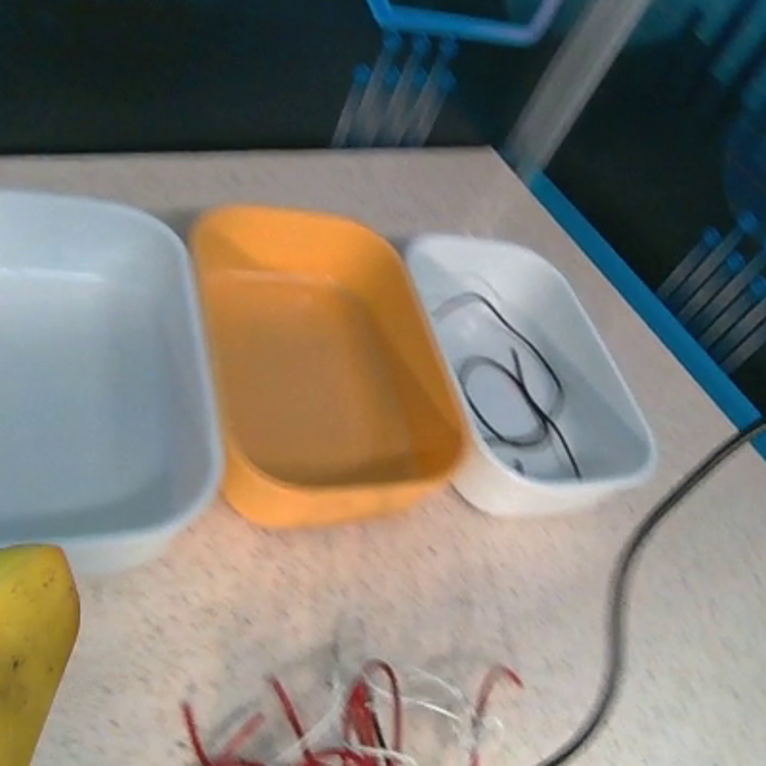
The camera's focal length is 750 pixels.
[request] left or right of the gripper, the white tray seen at x=39, y=409?
[reply] left
[request] How far does the hand need to go straight ahead to be even with the white tray seen at x=39, y=409?
[reply] 0.297 meters
